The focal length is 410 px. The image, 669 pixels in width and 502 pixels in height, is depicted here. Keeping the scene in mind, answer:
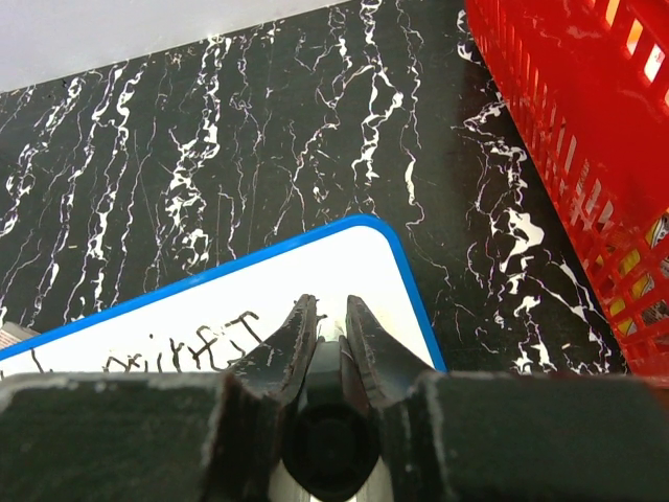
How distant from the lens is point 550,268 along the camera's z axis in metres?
0.322

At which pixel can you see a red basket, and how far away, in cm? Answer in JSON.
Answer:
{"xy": [584, 127], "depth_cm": 22.6}

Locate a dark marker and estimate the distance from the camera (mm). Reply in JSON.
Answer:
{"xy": [331, 423], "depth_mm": 68}

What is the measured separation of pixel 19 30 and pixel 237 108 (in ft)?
1.162

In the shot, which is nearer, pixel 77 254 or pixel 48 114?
pixel 77 254

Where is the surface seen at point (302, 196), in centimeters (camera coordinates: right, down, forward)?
(-3.6, -6.0, 41.4)

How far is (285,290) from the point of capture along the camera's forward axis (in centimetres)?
21.6

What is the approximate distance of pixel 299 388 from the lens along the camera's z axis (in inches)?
3.05

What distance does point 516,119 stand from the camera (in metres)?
0.358

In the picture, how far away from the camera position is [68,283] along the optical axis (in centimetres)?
45.1

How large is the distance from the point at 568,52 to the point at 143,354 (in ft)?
0.936

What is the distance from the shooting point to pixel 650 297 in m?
0.209

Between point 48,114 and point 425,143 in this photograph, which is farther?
point 48,114

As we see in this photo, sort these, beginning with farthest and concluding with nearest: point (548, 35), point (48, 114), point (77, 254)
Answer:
1. point (48, 114)
2. point (77, 254)
3. point (548, 35)

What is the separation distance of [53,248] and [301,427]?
529 millimetres

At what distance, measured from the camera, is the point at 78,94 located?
1.957 ft

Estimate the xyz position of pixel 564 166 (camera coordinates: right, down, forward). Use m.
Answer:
(0.154, -0.060, 0.276)

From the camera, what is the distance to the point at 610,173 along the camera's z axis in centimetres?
21.1

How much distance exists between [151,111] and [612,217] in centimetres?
53.3
